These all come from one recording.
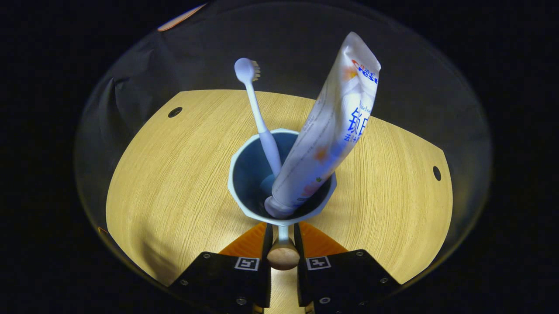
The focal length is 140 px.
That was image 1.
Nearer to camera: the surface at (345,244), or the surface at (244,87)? surface at (345,244)
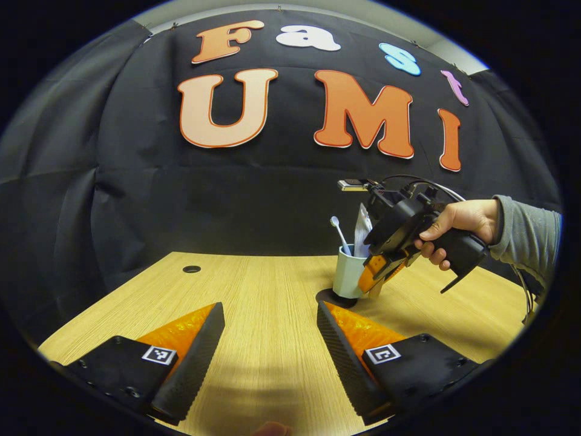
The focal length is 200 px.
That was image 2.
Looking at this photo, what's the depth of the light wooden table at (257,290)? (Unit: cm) 46.7
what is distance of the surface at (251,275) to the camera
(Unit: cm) 54.0
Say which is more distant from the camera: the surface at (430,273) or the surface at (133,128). surface at (430,273)
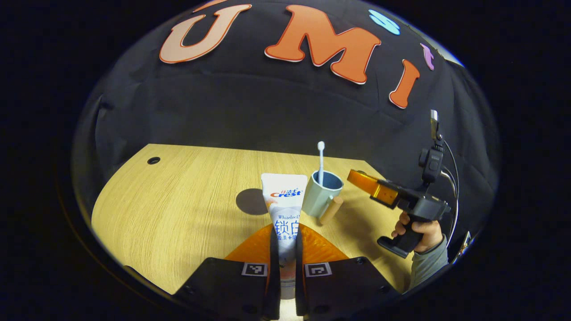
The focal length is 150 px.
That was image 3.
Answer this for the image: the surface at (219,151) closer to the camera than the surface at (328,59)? No
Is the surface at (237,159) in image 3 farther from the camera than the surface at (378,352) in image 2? Yes
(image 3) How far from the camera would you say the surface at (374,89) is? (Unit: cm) 51.7
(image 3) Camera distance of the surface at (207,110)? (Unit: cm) 52.6
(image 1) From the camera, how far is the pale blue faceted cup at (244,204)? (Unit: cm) 9.4
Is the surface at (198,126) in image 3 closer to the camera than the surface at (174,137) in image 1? No
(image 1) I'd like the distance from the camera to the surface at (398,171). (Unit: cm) 21.2
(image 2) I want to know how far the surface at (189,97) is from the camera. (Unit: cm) 46.2
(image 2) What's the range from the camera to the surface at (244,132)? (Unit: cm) 51.6
